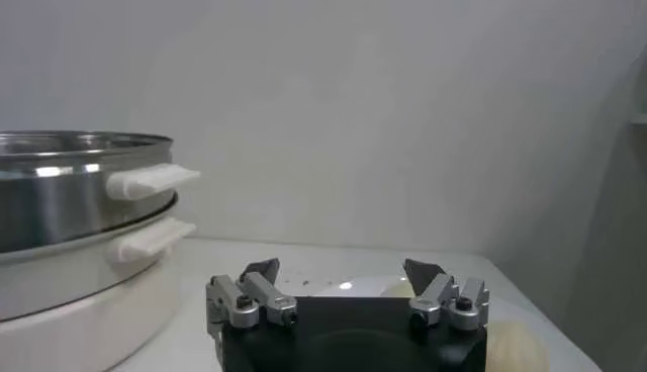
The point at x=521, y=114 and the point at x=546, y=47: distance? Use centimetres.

approx. 10.5 centimetres

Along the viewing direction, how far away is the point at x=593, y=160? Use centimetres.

approx. 53.1 centimetres

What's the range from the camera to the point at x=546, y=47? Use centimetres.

approx. 50.8 centimetres

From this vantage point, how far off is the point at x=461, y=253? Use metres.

approx. 0.619 metres

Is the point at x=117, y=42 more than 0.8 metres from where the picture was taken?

no

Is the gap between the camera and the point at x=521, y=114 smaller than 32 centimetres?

no

